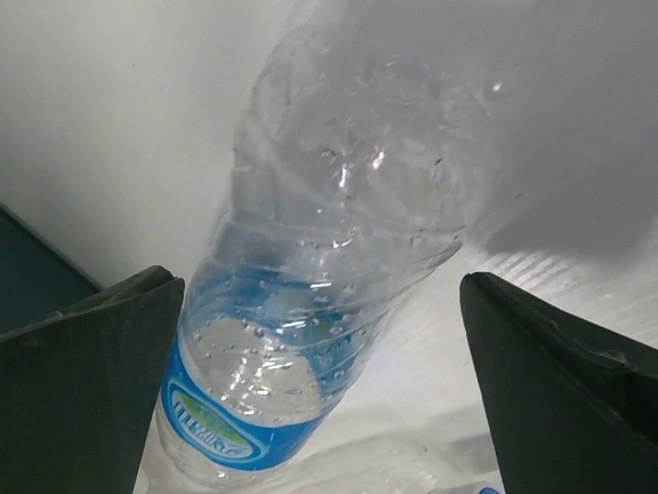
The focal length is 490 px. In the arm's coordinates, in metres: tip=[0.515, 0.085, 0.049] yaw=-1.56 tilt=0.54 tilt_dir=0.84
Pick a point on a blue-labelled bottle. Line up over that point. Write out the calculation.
Blue-labelled bottle: pixel (304, 324)
Going straight down, the gripper lands at: (346, 242)
Error right in the picture ≈ -0.002 m
Error up in the picture ≈ -0.016 m
Picture right, in the arm's axes = (cos(yaw), sin(yaw)) = (cos(-1.56), sin(-1.56)) = (0.011, -1.000)
Picture up, in the arm's axes = (-sin(yaw), cos(yaw)) = (1.000, 0.011)
Move = error right · picture right + error up · picture up = -0.002 · (0.011, -1.000) + (-0.016) · (1.000, 0.011) = (-0.016, 0.002) m
Target = tip + move = (0.515, 0.085) + (-0.016, 0.002) = (0.499, 0.087) m
Length of the move = √((-0.016)² + 0.002²) = 0.016 m
Already lined up (within 0.02 m)? 0.016 < 0.02, so yes
